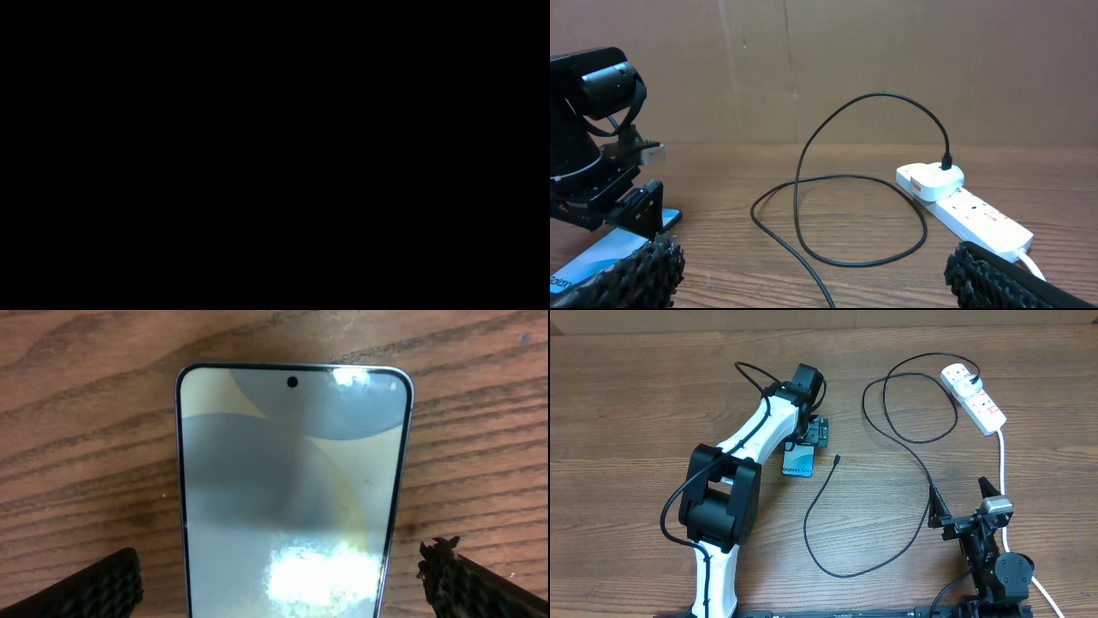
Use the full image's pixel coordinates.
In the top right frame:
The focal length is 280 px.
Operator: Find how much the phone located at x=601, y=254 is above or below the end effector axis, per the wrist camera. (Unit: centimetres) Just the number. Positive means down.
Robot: +19.4
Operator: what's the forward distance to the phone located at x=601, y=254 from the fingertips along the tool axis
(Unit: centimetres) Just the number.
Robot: 19.3
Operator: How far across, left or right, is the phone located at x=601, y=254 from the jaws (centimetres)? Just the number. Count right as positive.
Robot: -28.3
